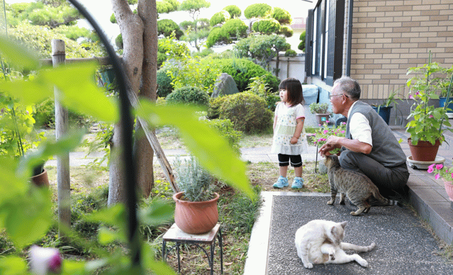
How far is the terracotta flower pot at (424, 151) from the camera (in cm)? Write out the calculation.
Endpoints: (407, 143), (440, 143)
Actual span ~ 36.3 cm
Apparent span = 440 - 407 = 33 px
Focal length ~ 350 px
Distance = focal length * actual span / apparent span = 350 * 36.3 / 33 = 385.0 cm
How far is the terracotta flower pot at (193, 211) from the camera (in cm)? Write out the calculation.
Endpoints: (174, 213), (218, 213)
Actual span ~ 29.7 cm
Apparent span = 218 - 174 = 44 px
Distance = focal length * actual span / apparent span = 350 * 29.7 / 44 = 236.2 cm
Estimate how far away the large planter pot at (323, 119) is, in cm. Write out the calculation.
Endpoints: (315, 114), (329, 114)
Actual span ~ 31.7 cm
Apparent span = 329 - 315 = 14 px
Distance = focal length * actual span / apparent span = 350 * 31.7 / 14 = 792.5 cm
